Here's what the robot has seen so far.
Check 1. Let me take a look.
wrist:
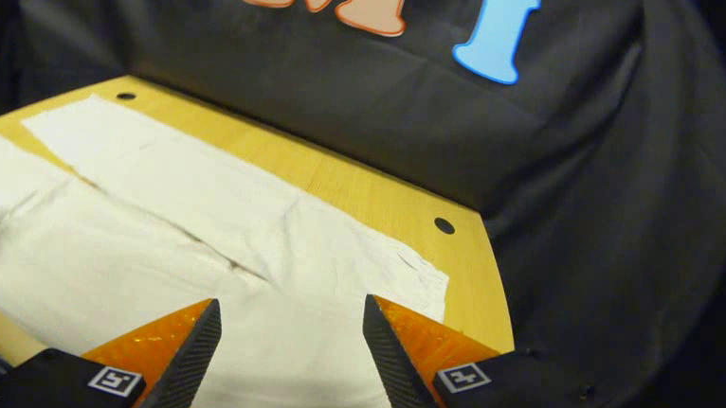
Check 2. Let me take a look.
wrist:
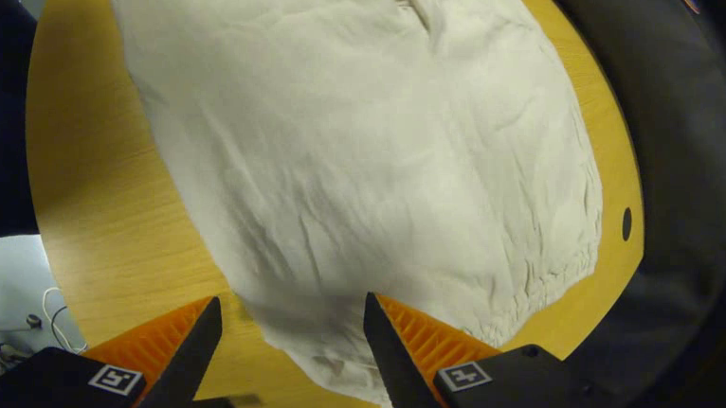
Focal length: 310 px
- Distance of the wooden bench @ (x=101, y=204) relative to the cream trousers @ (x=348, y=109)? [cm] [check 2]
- About 13.7 centimetres apart.
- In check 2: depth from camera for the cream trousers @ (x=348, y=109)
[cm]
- Around 15.0 centimetres.
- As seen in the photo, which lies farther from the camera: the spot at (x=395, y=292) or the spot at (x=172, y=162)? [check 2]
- It would be the spot at (x=395, y=292).
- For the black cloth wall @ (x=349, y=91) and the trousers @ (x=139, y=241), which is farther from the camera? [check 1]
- I think the black cloth wall.
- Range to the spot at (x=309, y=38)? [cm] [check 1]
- The spot at (x=309, y=38) sits about 57.3 centimetres away.
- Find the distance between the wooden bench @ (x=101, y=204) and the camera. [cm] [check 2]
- Maybe 10.5 centimetres.
